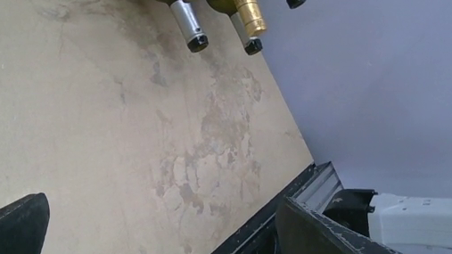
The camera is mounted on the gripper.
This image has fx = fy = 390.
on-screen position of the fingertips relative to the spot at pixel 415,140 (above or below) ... below
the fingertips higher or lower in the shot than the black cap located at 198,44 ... lower
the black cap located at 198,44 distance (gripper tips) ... 0.393 m
